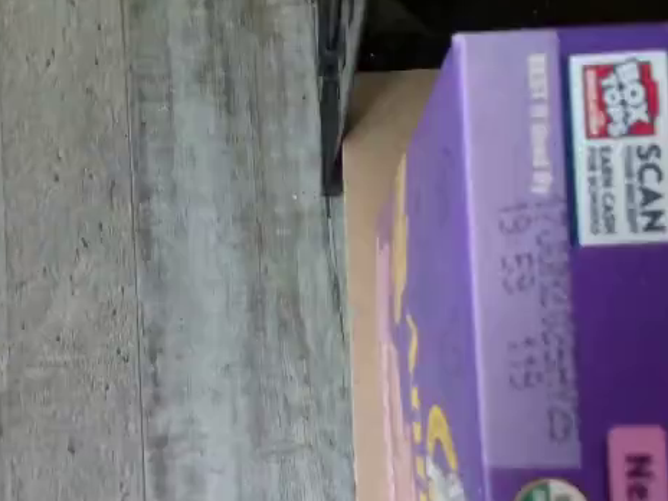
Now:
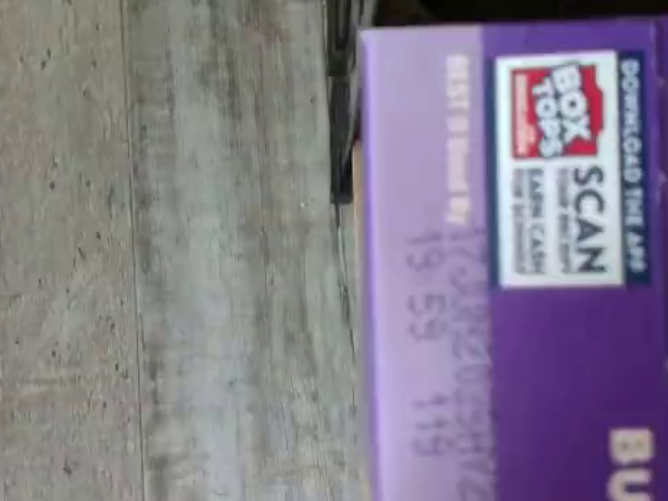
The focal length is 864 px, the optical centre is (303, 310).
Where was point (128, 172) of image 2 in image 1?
[129, 165]
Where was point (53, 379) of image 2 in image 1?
[58, 363]
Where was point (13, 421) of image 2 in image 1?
[20, 402]
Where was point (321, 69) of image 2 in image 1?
[313, 69]
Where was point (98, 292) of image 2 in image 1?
[100, 280]
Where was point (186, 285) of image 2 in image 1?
[184, 273]
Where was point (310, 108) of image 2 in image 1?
[302, 105]
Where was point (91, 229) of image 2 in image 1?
[93, 220]
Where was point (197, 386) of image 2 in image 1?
[195, 369]
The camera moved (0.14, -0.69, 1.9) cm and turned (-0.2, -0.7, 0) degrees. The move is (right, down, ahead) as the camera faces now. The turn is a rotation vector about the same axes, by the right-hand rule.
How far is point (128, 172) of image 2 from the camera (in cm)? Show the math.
Same point in image 1: (129, 165)
Lens distortion: small
Without the rotation = (129, 165) rotated by (0.2, 0.7, 0) degrees = (140, 162)
Shift in x = 140 - 128 = 12 px
Pixels from centre = 140 - 303 = -163 px
Depth = (focal length * move right - pixels from centre * move ahead) / shift = (864 * 0.14 - (-163) * 1.9) / 12 = (120.96 - (-309.7)) / 12 = 430.66 / 12 = 35.9 cm
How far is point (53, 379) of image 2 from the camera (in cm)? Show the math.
Same point in image 1: (58, 363)
Lens distortion: small
Without the rotation = (58, 363) rotated by (0.2, 0.7, 0) degrees = (69, 360)
Shift in y = 360 - 379 = -19 px
Pixels from centre = 360 - 310 = 50 px
Depth = (focal length * move down - pixels from centre * move ahead) / shift = (864 * (-0.69) - 50 * 1.9) / (-19) = (-596.16 - 95) / (-19) = -691.16 / (-19) = 36.4 cm
